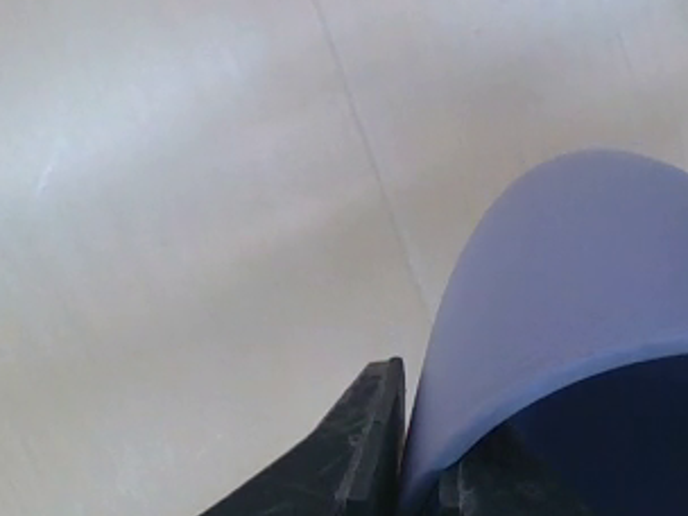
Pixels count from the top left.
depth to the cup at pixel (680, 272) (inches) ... 4
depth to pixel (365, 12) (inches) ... 12
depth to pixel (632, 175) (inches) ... 6
